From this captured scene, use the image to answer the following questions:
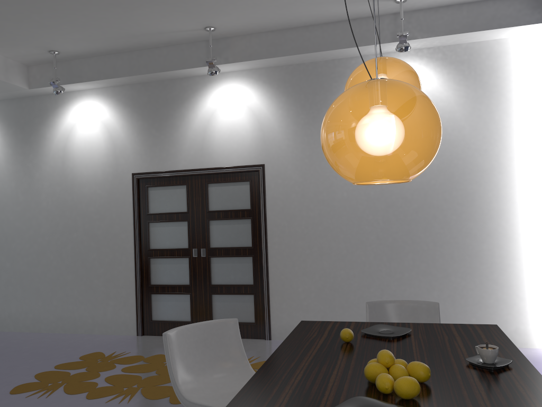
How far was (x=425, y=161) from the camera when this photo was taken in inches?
52.1

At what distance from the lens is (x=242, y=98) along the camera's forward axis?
563cm

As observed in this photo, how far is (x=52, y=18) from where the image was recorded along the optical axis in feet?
15.4

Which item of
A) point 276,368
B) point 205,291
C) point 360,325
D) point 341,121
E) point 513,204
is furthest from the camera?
point 205,291

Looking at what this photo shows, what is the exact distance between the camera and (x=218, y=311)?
570 centimetres

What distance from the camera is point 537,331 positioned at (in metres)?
4.76

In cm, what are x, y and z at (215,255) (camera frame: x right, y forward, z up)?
(-67, 570, -63)

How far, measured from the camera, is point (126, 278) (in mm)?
5993

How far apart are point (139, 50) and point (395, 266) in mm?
3915

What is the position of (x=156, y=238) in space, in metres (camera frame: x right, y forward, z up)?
(-1.44, 5.93, -0.44)

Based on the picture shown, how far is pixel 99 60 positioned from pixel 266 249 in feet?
10.2

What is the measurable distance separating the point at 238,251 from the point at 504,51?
363 cm

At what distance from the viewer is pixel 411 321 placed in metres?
3.31

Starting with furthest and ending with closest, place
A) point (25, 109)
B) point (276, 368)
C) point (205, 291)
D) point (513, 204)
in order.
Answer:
point (25, 109)
point (205, 291)
point (513, 204)
point (276, 368)

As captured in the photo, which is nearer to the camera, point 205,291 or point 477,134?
point 477,134

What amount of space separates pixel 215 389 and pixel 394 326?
1076mm

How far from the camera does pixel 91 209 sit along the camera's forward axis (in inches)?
242

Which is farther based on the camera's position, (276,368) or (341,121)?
(276,368)

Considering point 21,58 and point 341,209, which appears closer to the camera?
point 341,209

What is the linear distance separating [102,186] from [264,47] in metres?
2.74

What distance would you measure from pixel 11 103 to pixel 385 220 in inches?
208

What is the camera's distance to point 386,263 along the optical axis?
5162mm

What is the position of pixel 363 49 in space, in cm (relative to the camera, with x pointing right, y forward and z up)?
(100, 507, 166)
